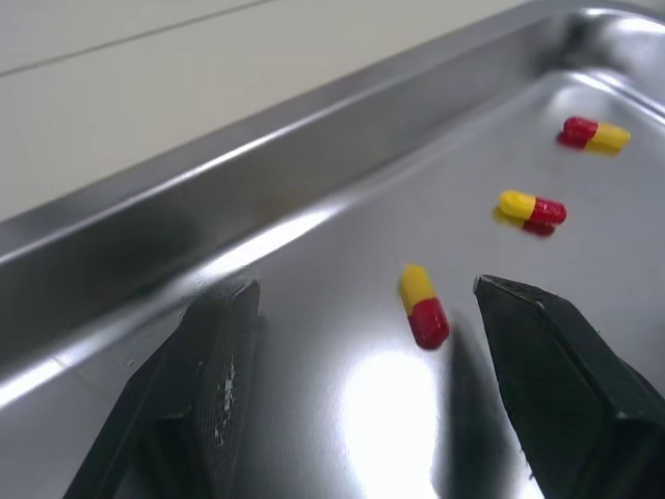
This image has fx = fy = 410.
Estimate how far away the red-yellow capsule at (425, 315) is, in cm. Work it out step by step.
Real size ≈ 2.3 cm
Edges: (406, 265), (437, 346)
Size in pixels = sqrt((437 - 406)^2 + (346 - 265)^2) = 87 px
Depth = focal length * real size / size in pixels = 410 * 2.3 / 87 = 10.8 cm
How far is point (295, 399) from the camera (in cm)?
9.5
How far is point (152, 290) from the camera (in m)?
0.106
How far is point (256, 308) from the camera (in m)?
0.106
